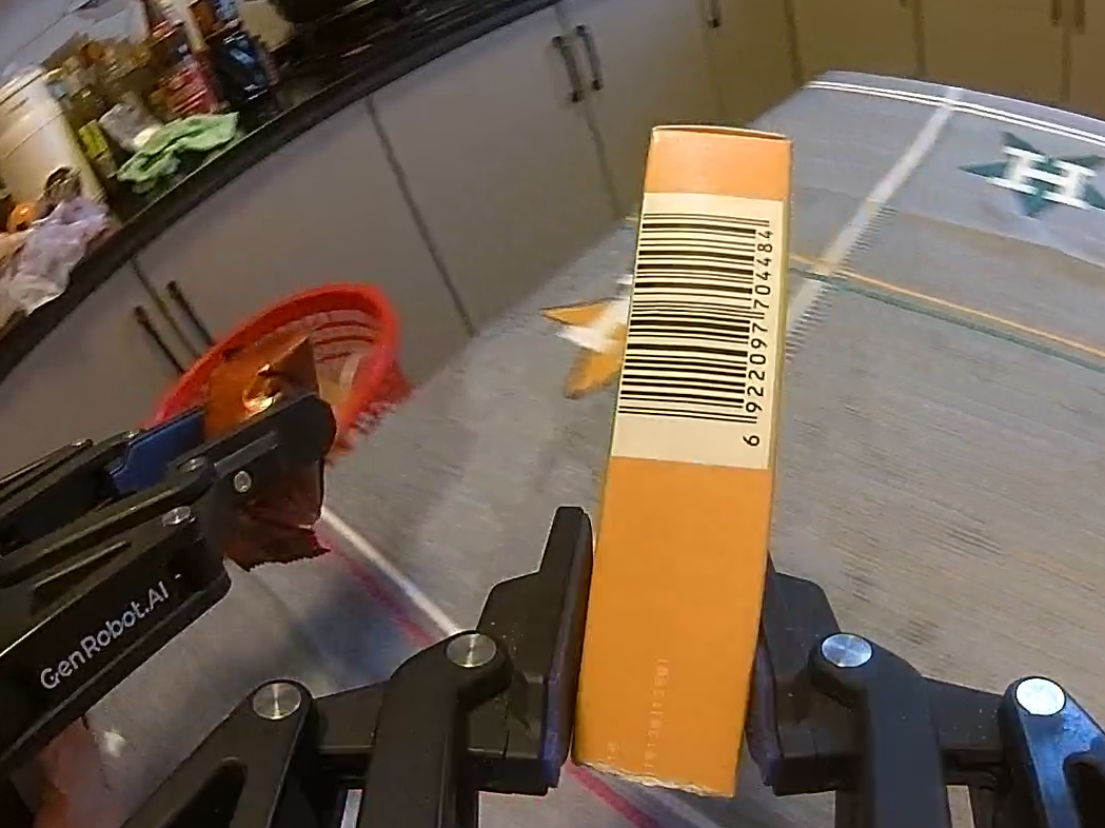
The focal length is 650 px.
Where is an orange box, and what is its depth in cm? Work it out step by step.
Location: (686, 503)
Opposite edges: (611, 448), (772, 467)
Apparent size = √((772 − 611)² + (467 − 448)²) = 162 px
True size ≈ 2.2 cm
Distance from the camera = focal length × true size / apparent size = 650 × 2.2 / 162 = 8.8 cm
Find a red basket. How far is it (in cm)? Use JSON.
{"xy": [352, 321], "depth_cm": 40.7}
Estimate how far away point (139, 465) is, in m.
0.141
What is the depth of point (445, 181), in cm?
93.3
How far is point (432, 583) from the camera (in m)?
0.222
